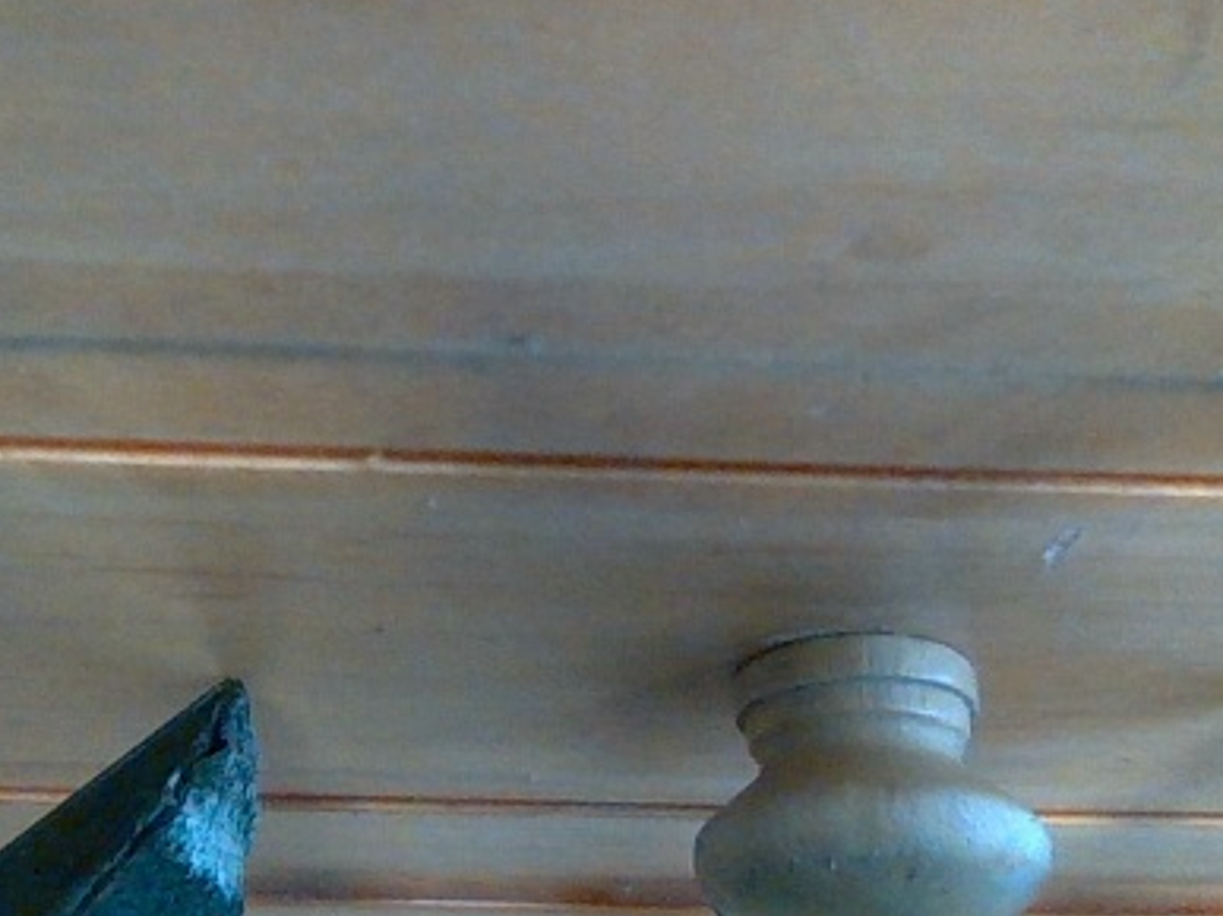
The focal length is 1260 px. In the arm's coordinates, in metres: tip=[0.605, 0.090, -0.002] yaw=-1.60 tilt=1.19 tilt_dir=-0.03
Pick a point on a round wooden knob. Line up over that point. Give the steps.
Round wooden knob: pixel (864, 848)
Where the gripper would land: (742, 711)
Offset right in the picture: about 0.006 m
Offset up in the picture: about -0.016 m
Picture right, in the arm's axes = (cos(yaw), sin(yaw)) = (cos(-1.60), sin(-1.60)) = (-0.029, -1.000)
Picture up, in the arm's axes = (-sin(yaw), cos(yaw)) = (1.000, -0.029)
Move = offset right * picture right + offset up * picture up = 0.006 * (-0.029, -1.000) + (-0.016) * (1.000, -0.029) = (-0.016, -0.006) m
Target = tip + move = (0.605, 0.090) + (-0.016, -0.006) = (0.589, 0.084) m
Distance to move = sqrt((-0.016)^2 + (-0.006)^2) = 0.017 m
Lined up before the move (within 0.02 m)? 0.017 < 0.02, so yes
